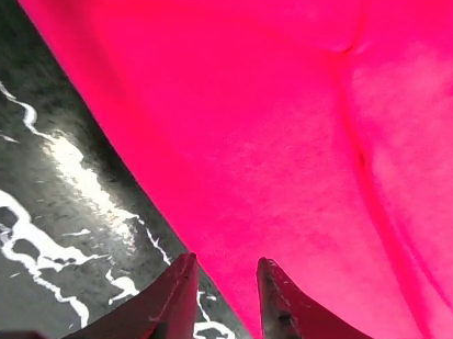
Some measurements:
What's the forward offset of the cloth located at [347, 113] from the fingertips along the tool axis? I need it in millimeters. 77 millimeters.
